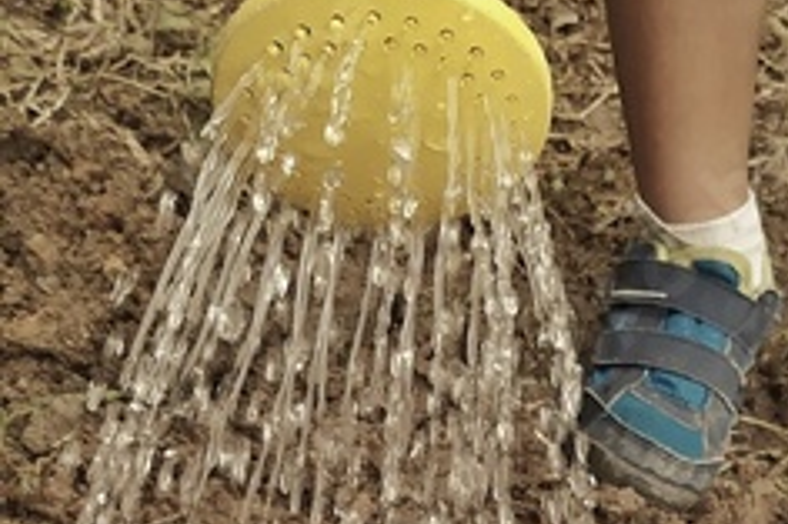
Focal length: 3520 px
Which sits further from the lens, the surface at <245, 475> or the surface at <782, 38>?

the surface at <782, 38>

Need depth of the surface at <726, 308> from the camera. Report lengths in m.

1.46 m

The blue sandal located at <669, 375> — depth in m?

1.44 m

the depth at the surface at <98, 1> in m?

1.62 m

